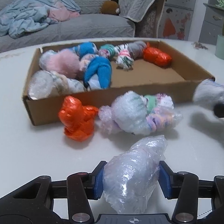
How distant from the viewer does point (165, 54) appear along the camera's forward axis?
1.304 feet

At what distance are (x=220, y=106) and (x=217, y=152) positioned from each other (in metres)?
0.065

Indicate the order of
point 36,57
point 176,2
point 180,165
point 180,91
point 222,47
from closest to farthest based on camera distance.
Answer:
point 180,165 < point 180,91 < point 36,57 < point 222,47 < point 176,2

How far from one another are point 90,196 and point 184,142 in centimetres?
16.6

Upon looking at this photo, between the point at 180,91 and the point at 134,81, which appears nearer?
the point at 180,91

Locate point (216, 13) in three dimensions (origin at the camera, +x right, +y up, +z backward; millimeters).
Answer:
(900, 934, -1207)

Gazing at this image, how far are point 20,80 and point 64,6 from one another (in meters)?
1.380

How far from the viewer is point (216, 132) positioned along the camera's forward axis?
23.8 centimetres

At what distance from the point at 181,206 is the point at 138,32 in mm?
1419

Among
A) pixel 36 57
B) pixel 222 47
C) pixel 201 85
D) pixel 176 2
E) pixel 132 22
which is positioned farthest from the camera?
pixel 176 2

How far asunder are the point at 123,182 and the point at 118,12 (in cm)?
166.3

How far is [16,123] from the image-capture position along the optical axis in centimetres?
24.4

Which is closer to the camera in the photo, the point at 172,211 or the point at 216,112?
the point at 172,211

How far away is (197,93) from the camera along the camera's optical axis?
8.56 inches

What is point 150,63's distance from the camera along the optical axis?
41.6 centimetres

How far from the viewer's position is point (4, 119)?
251mm

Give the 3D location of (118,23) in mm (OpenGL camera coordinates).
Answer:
(35, 669, -1216)

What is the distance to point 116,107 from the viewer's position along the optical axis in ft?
0.639

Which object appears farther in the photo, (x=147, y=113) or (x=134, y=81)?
(x=134, y=81)

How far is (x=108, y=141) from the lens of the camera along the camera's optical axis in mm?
223

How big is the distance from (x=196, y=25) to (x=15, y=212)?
1.930 meters

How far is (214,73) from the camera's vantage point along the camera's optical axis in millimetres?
426

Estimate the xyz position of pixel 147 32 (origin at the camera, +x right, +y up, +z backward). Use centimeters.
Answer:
(27.4, 66.1, -131.8)
